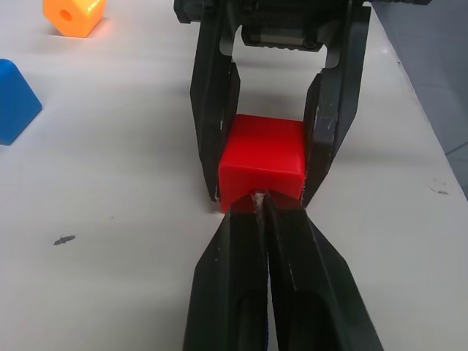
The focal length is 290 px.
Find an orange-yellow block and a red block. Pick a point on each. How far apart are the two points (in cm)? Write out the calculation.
Orange-yellow block: at (74, 17), depth ~ 18.6 cm
Red block: at (264, 156), depth ~ 9.9 cm
Gap in the image plane ~ 14.9 cm
Depth gap = 18.6 - 9.9 = 8.7 cm
Straight-line distance = sqrt(gap in the image plane**2 + depth gap**2) = sqrt(14.9**2 + 8.7**2) = 17.3 cm
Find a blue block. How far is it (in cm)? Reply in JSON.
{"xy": [20, 105], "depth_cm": 14.0}
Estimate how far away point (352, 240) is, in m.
0.110
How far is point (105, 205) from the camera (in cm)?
11.8
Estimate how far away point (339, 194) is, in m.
0.122
